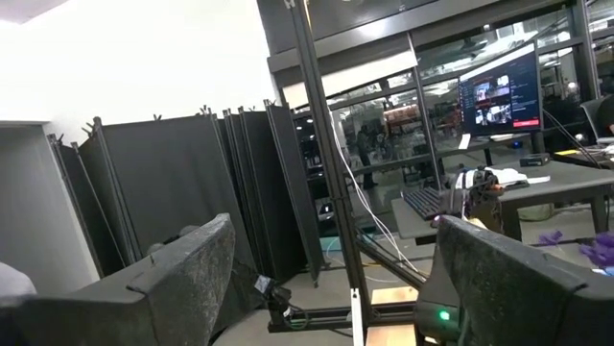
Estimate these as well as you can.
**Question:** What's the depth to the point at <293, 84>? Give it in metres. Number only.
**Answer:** 3.504

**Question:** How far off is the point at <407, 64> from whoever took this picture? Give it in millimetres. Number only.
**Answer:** 3424

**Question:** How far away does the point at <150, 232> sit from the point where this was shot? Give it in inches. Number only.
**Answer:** 83.5

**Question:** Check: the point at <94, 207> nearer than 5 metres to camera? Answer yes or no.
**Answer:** yes

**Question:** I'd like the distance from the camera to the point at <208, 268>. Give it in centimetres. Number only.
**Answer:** 8.3

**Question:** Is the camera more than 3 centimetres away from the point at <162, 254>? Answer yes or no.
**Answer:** yes

